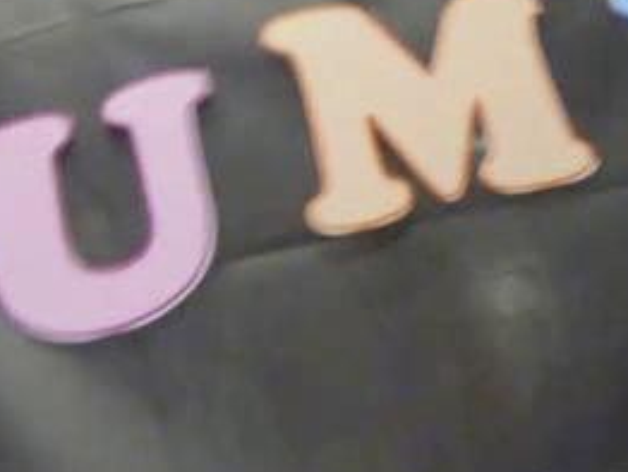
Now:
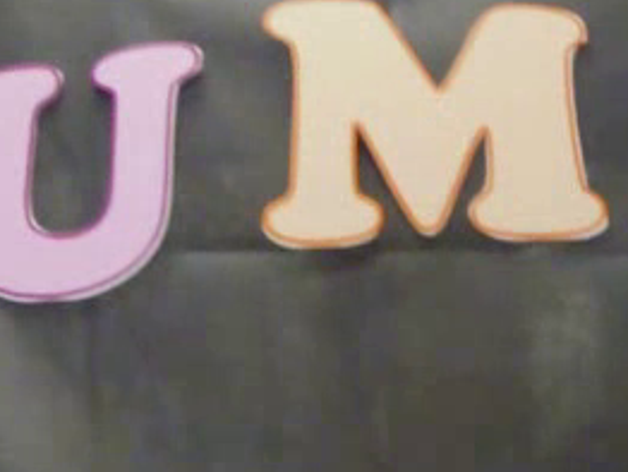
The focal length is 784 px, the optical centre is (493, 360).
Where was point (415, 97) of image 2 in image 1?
[411, 83]
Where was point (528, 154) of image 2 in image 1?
[518, 116]
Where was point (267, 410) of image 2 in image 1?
[352, 383]
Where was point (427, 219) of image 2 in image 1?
[448, 187]
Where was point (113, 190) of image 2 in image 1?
[153, 217]
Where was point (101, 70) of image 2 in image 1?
[111, 108]
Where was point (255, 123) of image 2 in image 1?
[270, 132]
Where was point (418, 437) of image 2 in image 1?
[489, 379]
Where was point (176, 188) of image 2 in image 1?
[214, 203]
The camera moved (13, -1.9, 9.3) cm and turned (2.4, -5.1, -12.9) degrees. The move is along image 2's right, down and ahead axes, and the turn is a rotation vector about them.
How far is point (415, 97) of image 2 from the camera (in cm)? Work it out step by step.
Same point in image 1: (411, 83)
Lens distortion: too large to triangulate
Depth ≈ 73.6 cm
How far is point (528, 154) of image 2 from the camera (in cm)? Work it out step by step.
Same point in image 1: (518, 116)
Lens distortion: too large to triangulate
Depth ≈ 75.8 cm
